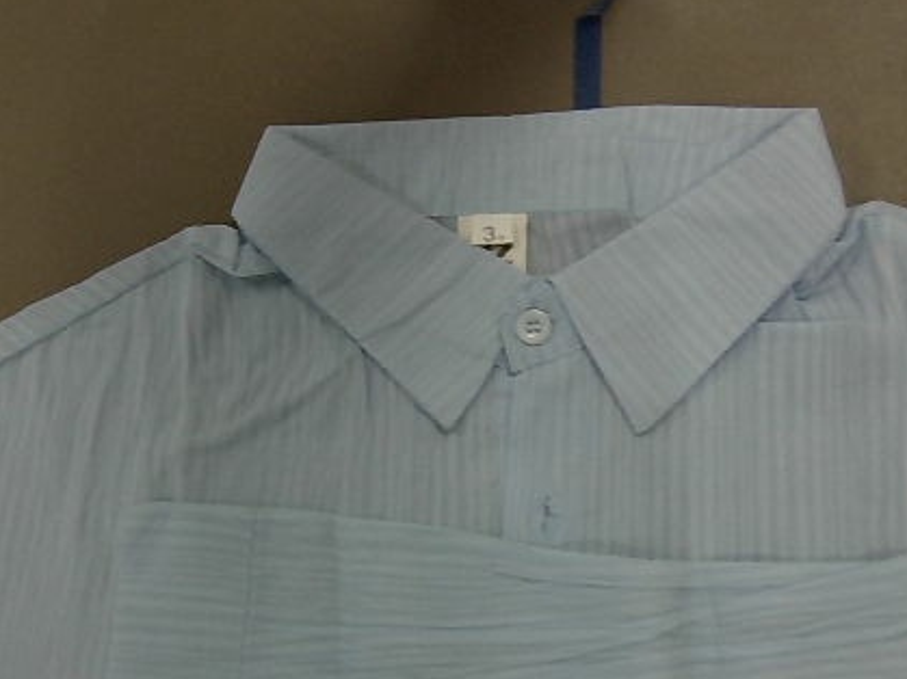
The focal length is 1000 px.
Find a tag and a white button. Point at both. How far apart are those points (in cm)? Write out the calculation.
Tag: at (503, 232), depth: about 36.1 cm
White button: at (531, 327), depth: about 35.1 cm
Difference in the image plane: about 3.7 cm
Depth difference = 36.1 - 35.1 = 1.0 cm
Distance = sqrt(difference in the image plane^2 + depth difference^2) = sqrt(3.7^2 + 1.0^2) = 3.8 cm
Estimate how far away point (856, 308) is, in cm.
33.4
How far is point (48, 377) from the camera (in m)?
0.379
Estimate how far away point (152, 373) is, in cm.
37.3
